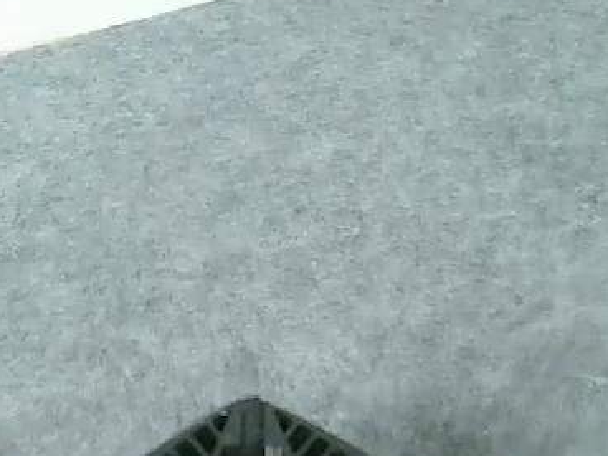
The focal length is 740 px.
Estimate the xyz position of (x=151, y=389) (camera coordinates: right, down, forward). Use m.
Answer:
(-0.061, 0.064, 0.293)

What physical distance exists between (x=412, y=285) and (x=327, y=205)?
6.2 cm

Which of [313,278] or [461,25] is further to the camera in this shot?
[461,25]

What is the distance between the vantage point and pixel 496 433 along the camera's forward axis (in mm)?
266

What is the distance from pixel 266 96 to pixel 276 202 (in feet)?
0.272

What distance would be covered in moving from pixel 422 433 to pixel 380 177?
0.137 metres

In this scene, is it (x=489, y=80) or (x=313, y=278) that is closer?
(x=313, y=278)

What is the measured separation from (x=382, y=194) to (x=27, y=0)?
0.876ft

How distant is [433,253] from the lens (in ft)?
1.070

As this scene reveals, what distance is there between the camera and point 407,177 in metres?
0.360

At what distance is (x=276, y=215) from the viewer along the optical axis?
0.351 m

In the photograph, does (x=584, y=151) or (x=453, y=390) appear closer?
(x=453, y=390)

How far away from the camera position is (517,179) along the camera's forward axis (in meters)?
0.352

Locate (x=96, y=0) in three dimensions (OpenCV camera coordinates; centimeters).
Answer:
(-12.9, -14.1, 48.3)

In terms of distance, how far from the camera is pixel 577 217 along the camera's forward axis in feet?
1.088

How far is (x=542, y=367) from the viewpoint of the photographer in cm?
28.2

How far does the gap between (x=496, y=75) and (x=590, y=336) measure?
0.170 meters

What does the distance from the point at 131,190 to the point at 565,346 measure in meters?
0.216

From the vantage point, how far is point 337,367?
0.291 m

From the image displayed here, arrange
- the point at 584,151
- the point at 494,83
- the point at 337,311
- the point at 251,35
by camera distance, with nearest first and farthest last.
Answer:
1. the point at 337,311
2. the point at 584,151
3. the point at 494,83
4. the point at 251,35

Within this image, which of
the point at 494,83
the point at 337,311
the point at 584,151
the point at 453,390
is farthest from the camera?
the point at 494,83

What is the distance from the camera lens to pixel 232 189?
36.7 cm

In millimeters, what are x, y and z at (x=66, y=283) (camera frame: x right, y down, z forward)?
(-106, 25, 335)
